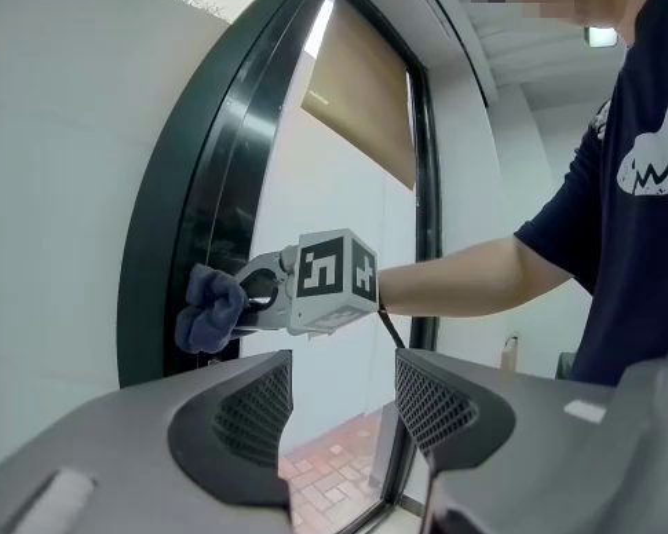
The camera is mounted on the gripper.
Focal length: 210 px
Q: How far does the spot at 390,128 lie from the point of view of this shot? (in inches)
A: About 27.0 inches.
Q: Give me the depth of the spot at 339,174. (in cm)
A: 52.6 centimetres, roughly.
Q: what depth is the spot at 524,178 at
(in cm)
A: About 96.6 centimetres.
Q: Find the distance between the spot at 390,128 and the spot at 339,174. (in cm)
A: Looks like 37.9 centimetres.
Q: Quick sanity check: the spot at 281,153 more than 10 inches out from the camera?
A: Yep
